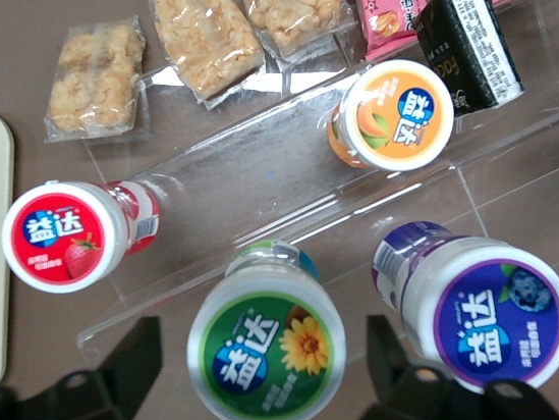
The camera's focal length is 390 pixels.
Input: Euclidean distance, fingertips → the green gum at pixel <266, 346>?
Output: approximately 0.02m
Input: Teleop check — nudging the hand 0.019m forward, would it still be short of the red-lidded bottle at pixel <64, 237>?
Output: yes
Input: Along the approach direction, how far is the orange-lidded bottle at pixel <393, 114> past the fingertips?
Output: approximately 0.05m
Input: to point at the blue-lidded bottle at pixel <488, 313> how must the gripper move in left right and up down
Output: right 0.08m, then up 0.01m
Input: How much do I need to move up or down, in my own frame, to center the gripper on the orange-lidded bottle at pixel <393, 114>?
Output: up 0.08m
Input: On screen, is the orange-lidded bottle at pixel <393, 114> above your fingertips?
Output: yes
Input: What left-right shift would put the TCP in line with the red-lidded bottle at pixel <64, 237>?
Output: left 0.10m
